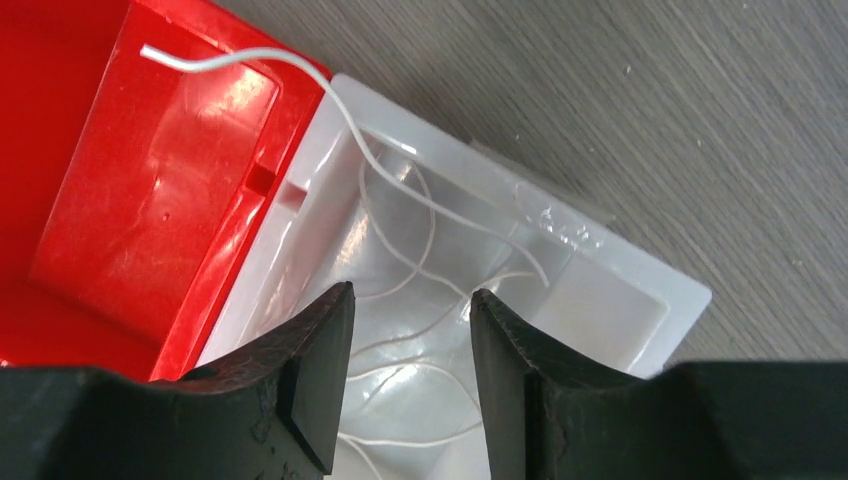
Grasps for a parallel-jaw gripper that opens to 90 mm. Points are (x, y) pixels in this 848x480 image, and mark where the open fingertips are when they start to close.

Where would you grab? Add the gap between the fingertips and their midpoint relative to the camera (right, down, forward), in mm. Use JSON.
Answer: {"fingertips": [[263, 122], [270, 5]], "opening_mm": 28, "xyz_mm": [-38, -45, 108]}

